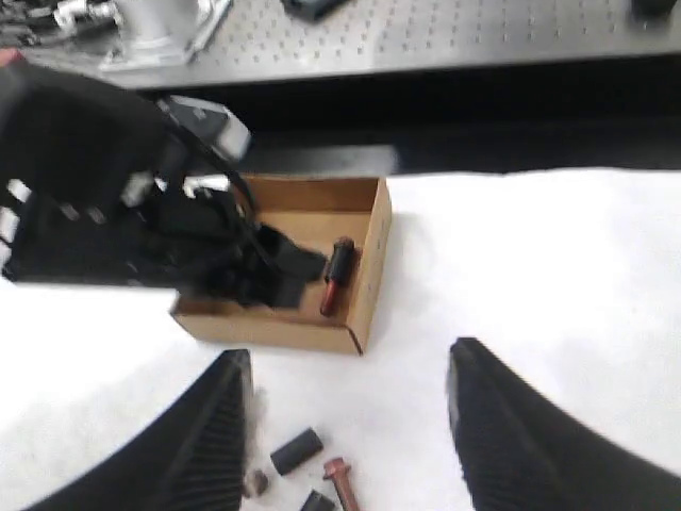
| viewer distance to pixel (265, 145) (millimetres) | 551 |
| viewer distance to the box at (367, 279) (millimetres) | 386 |
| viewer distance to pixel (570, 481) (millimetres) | 68 |
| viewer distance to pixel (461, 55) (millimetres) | 467 |
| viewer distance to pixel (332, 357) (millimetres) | 388 |
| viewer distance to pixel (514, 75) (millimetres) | 461 |
